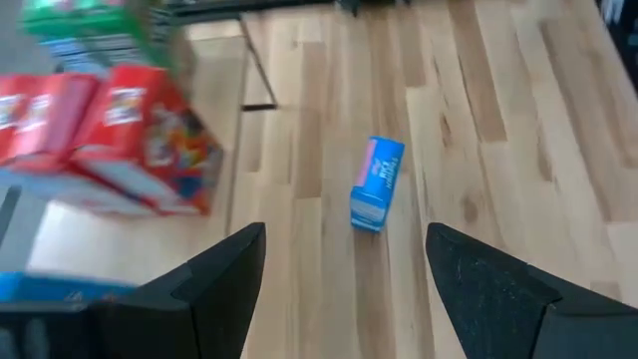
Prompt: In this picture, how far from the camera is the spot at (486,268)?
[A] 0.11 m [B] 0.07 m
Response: B

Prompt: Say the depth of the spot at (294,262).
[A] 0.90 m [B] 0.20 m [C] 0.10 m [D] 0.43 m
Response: D

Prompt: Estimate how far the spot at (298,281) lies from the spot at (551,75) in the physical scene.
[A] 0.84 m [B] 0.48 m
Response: B

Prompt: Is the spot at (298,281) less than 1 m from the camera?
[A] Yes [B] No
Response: A

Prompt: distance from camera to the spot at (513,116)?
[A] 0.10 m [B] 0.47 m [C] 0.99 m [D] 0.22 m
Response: B

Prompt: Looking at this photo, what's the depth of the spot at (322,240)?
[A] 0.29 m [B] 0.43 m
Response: B

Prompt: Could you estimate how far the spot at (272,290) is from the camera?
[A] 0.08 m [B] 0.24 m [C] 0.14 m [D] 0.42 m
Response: D

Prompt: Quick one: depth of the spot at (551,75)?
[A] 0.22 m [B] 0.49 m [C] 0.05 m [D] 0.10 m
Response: B

